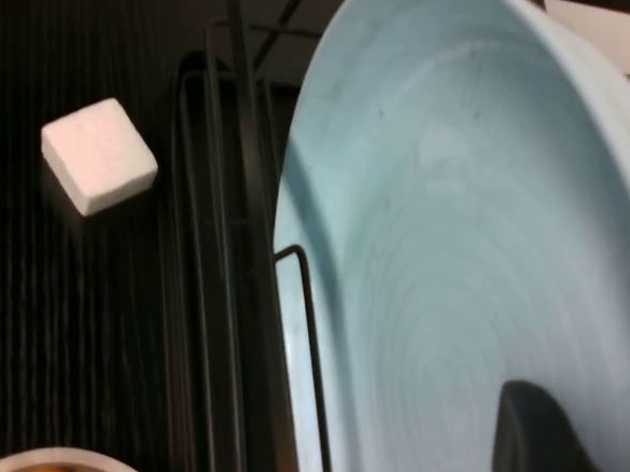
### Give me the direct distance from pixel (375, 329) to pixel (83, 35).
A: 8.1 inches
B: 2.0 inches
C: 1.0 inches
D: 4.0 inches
A

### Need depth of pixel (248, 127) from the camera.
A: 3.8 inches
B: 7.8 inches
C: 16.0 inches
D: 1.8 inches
B

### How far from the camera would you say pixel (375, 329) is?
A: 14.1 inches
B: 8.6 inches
B

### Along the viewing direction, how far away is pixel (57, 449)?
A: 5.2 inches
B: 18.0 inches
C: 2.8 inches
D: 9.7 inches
D

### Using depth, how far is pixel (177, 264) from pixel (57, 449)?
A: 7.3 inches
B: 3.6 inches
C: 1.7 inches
B

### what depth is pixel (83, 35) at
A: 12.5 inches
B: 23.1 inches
A

